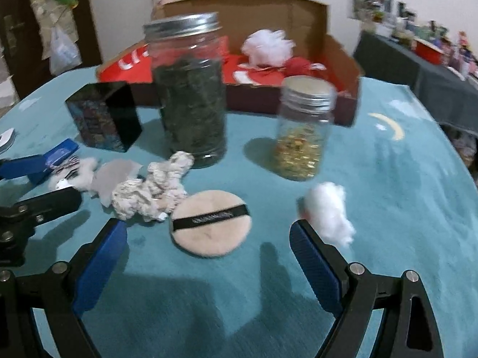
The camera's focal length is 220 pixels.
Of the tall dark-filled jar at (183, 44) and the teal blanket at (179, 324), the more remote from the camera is the tall dark-filled jar.
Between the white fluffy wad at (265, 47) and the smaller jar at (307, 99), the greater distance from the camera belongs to the white fluffy wad.
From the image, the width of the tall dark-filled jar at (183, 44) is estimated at five centimetres.
